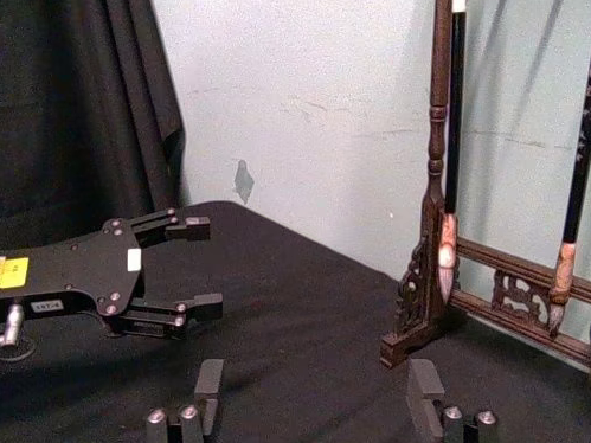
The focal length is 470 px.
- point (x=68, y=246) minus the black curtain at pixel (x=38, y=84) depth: -50.2 centimeters
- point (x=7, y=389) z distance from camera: 39.9 centimeters
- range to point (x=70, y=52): 82.8 centimeters
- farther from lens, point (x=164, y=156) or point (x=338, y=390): Point (x=164, y=156)
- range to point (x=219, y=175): 83.9 centimeters
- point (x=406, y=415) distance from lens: 33.8 centimeters
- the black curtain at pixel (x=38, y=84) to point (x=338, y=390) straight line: 75.4 centimeters
